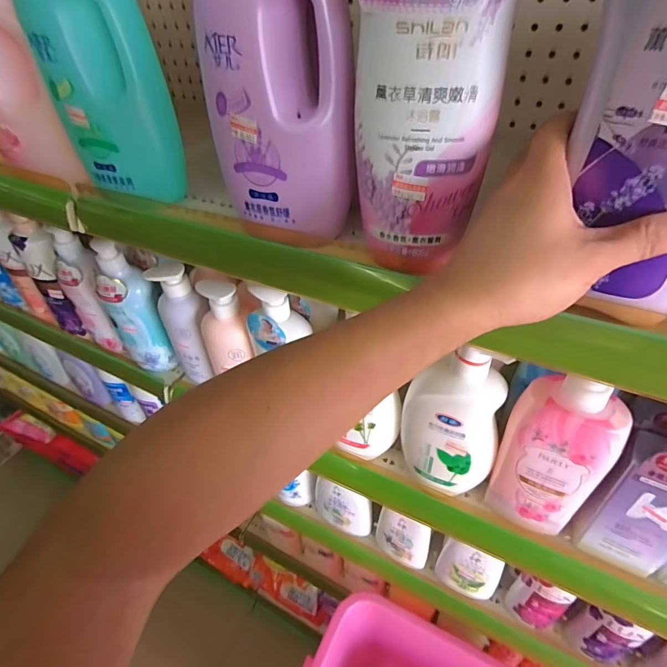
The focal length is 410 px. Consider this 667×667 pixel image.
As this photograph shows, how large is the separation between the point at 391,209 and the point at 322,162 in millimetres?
67

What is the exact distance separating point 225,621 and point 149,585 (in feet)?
4.545

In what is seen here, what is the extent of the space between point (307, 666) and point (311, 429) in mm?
689

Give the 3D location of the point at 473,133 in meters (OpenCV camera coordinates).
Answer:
(0.085, -0.122, 0.250)

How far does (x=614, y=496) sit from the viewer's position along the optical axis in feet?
1.287

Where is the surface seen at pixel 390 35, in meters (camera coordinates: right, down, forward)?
(0.031, -0.163, 0.224)

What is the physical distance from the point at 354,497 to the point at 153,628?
3.334 ft

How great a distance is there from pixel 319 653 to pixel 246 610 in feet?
2.624

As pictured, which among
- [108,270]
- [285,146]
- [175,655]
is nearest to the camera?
[285,146]

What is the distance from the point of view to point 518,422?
0.401 m

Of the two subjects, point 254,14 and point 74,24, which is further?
point 74,24

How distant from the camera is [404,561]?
0.689 m

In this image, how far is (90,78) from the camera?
13.42 inches

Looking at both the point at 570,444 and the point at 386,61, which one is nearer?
the point at 386,61

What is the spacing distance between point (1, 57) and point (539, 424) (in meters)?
0.625

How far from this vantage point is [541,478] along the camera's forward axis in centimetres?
41.4

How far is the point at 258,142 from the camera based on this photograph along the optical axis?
0.978 feet

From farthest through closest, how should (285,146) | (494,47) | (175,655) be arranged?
(175,655)
(285,146)
(494,47)

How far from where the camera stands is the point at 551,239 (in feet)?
0.677

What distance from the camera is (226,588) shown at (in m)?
1.347

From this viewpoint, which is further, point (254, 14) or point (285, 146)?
point (285, 146)

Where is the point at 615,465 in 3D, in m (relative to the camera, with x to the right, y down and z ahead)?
(0.258, 0.121, 0.375)

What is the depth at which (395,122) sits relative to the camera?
0.249 meters
